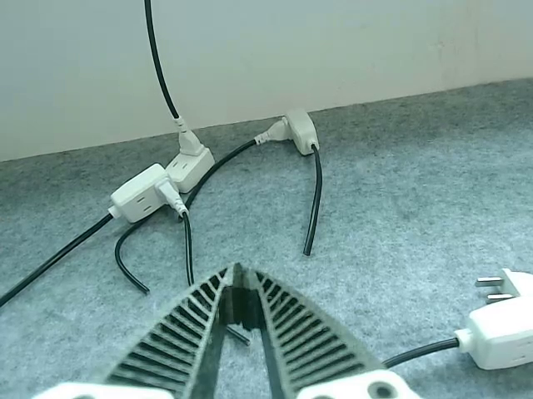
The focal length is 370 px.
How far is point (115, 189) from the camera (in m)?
0.372
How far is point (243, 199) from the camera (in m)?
0.331
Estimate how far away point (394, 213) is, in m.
0.288
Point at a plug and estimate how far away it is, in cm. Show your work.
Position in the image: (496, 337)
Endpoints: (491, 304), (507, 368)
Size in the image = sqrt((507 - 491)^2 + (368 - 304)^2) = 66 px
Real size ≈ 3.1 cm
Distance from the camera = focal length * real size / size in the image = 370 * 3.1 / 66 = 17.4 cm
